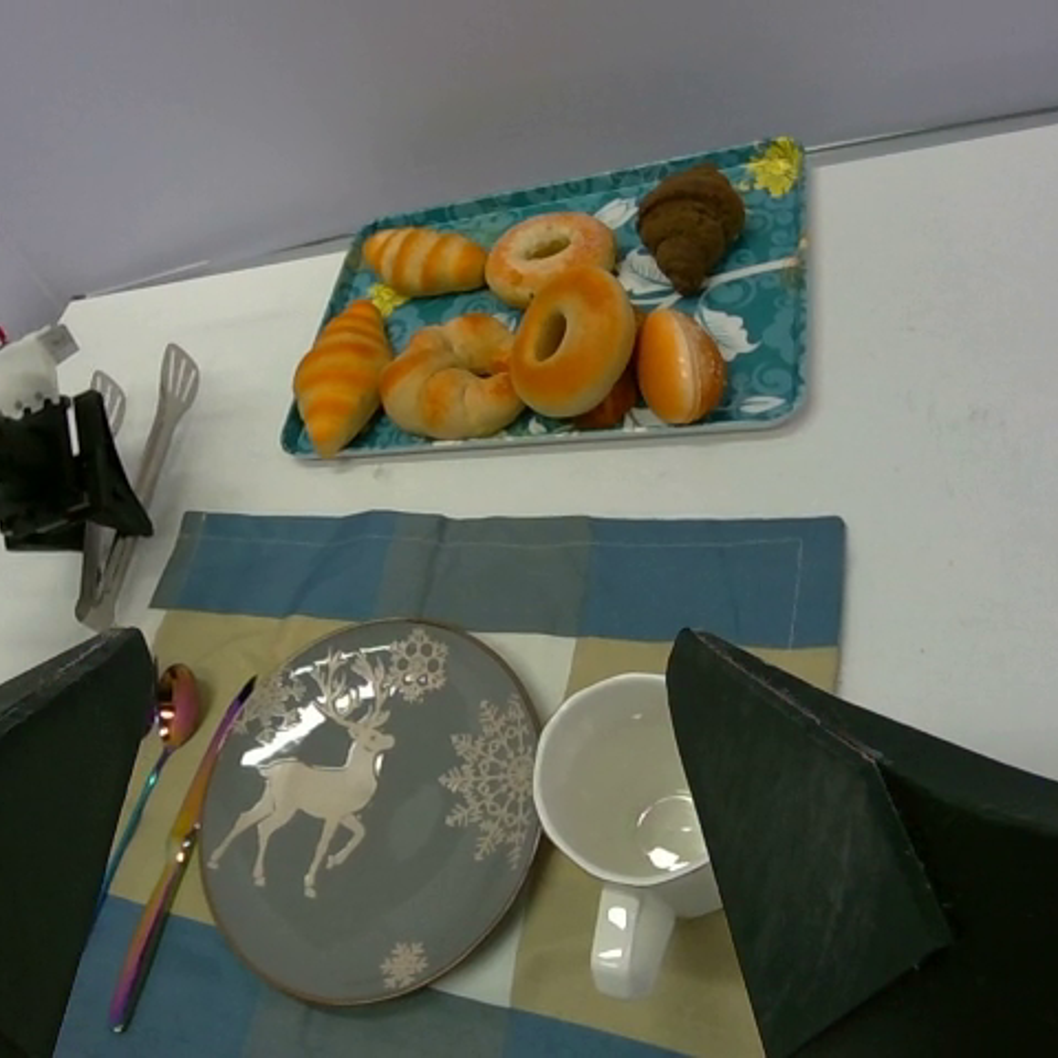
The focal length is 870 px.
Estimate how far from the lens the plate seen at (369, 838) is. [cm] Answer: 47.7 cm
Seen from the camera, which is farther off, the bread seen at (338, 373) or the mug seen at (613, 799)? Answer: The bread
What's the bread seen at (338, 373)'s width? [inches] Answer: 2.6 in
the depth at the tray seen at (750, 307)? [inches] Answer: 22.5 in
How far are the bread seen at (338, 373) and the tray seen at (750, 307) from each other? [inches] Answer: 11.3 in
